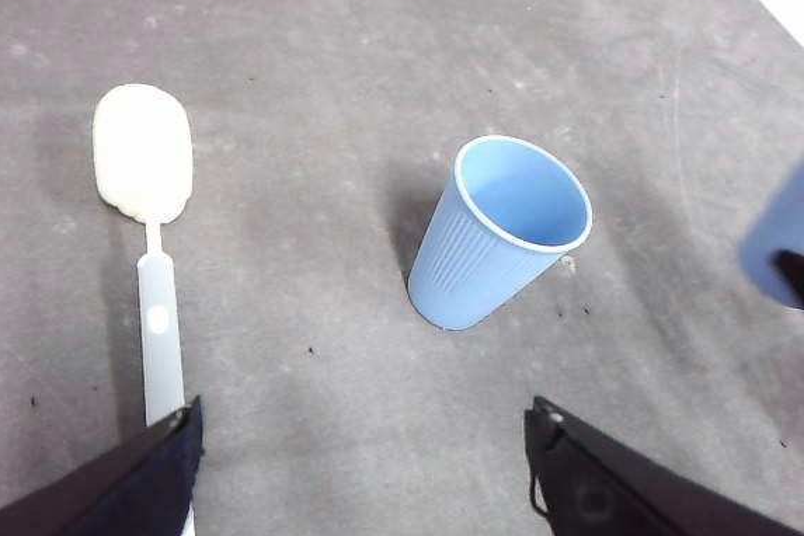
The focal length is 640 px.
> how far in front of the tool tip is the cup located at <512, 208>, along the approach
279 millimetres from the fingertips.
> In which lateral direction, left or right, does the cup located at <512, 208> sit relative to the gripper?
Right, judging by the image.
